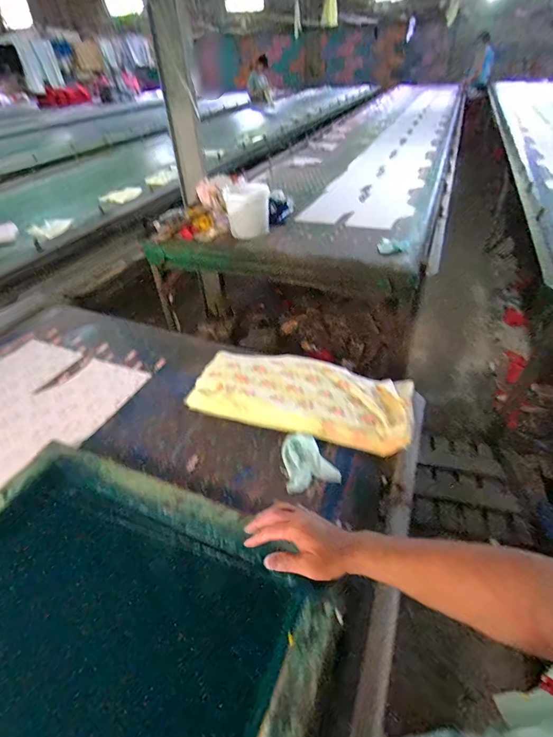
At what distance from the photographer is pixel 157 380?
101.8 centimetres

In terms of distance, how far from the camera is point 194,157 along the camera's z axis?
2.123 meters

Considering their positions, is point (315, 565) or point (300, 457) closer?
point (315, 565)

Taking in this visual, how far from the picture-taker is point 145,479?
0.701 m

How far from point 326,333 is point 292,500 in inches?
73.63

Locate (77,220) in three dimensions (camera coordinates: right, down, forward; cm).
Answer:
(-115.1, -86.0, 216.7)

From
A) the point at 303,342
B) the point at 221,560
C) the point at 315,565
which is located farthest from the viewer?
the point at 303,342

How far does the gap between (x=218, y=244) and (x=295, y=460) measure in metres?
1.247

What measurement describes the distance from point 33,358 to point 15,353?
7.8cm

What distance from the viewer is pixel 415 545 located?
50.0 cm

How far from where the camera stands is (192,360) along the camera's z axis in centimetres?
107.4

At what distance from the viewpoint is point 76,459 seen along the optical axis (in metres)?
0.754

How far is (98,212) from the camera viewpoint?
7.405 feet

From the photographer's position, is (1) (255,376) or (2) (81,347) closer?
(1) (255,376)

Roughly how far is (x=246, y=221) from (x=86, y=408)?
116.7cm

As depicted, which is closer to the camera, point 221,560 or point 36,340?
point 221,560

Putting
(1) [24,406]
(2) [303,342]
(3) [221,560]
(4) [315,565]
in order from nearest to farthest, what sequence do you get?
(4) [315,565]
(3) [221,560]
(1) [24,406]
(2) [303,342]

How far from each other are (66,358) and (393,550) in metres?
0.990

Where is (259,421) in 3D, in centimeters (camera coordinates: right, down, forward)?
(-4.0, 12.5, 88.1)

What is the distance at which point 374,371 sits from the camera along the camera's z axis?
8.664 ft

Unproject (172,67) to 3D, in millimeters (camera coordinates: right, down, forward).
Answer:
(-517, -1499, 1862)

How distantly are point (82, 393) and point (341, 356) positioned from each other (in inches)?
74.51

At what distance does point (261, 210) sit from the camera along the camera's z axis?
5.643 ft
